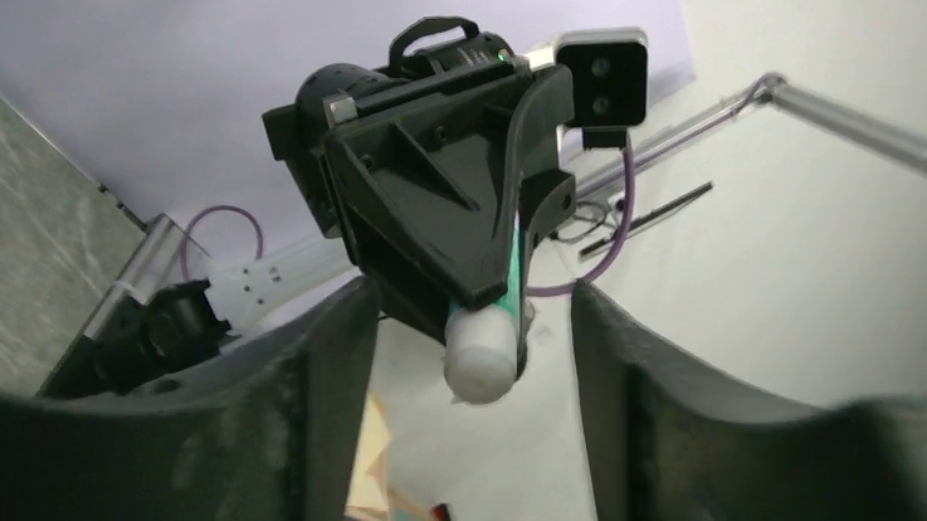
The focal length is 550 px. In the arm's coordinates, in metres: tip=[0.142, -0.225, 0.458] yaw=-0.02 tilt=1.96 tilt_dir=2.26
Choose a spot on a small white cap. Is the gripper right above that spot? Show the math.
Small white cap: at (481, 331)
Going straight down, the gripper lands at: (474, 286)
Error right in the picture ≈ 0.006 m
Error up in the picture ≈ -0.022 m
Picture right, in the arm's axes = (cos(yaw), sin(yaw)) = (cos(-0.02), sin(-0.02)) = (1.000, -0.020)
Picture up, in the arm's axes = (-sin(yaw), cos(yaw)) = (0.020, 1.000)
Move = error right · picture right + error up · picture up = 0.006 · (1.000, -0.020) + (-0.022) · (0.020, 1.000) = (0.006, -0.022) m
Target = tip + move = (0.142, -0.225) + (0.006, -0.022) = (0.148, -0.247) m
Length of the move = √(0.006² + (-0.022)²) = 0.023 m
Lined up (within 0.02 m)? 0.023 ≥ 0.02, so no
